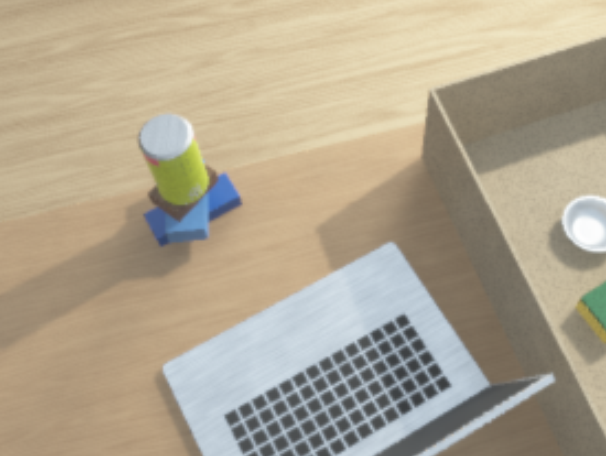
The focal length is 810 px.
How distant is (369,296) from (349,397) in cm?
13.7

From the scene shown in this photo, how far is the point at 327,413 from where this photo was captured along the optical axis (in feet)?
3.335

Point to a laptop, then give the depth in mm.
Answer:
(331, 399), 1022 mm

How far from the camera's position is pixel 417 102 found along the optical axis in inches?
88.54

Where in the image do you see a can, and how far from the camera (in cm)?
(172,159), 97.0 cm

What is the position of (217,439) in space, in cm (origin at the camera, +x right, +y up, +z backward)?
(-10.4, -25.6, -101.2)

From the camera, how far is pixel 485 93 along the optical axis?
107.9 centimetres

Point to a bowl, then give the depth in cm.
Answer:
[593,223], 111.0 cm

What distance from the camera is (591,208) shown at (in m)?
1.114

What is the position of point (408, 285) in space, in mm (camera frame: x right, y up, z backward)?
(141, -76, -1084)

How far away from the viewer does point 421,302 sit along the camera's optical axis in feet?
3.515

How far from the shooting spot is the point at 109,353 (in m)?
1.083

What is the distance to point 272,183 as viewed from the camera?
3.872 feet

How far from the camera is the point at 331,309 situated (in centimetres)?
107.6
